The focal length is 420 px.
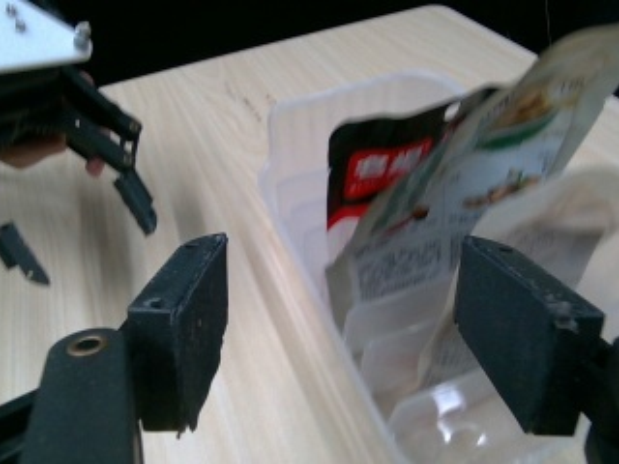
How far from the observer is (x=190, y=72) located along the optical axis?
502mm

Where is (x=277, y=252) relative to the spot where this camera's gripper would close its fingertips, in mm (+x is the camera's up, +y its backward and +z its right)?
(-9, -202, -31)

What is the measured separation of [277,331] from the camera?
0.271 m

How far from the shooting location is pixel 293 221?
0.920 feet

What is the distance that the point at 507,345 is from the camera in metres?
0.080

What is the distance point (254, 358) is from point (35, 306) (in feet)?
0.534

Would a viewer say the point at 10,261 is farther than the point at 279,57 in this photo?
No

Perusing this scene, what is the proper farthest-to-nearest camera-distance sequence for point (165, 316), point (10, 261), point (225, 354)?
point (225, 354) > point (10, 261) > point (165, 316)

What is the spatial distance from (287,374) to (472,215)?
142 millimetres

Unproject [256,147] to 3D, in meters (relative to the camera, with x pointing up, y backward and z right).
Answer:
(0.080, -0.400, -0.051)

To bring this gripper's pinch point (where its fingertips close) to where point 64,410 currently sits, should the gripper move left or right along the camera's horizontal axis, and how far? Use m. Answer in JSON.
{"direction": "left", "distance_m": 0.036}

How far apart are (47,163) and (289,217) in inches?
10.54

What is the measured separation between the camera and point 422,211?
18.2cm

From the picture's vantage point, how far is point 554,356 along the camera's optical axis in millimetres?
68

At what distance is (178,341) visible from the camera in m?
0.067

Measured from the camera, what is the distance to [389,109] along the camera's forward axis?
0.314 meters

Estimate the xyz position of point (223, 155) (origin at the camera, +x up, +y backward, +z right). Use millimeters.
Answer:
(72, -393, -81)

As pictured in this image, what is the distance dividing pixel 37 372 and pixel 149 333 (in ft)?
0.818

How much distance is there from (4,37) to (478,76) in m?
0.446

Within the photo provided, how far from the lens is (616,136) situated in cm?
39.2

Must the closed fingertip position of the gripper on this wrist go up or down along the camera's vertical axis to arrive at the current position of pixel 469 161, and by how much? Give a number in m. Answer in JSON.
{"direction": "up", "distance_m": 0.035}

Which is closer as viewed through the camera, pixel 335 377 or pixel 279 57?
pixel 335 377

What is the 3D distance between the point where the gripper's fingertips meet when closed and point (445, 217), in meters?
0.089

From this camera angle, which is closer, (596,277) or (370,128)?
(370,128)

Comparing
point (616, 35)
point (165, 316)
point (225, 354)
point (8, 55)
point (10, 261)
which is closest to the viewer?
point (165, 316)

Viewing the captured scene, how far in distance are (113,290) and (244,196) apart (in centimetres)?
12.7

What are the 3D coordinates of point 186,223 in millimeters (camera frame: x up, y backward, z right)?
(7, -337, -99)
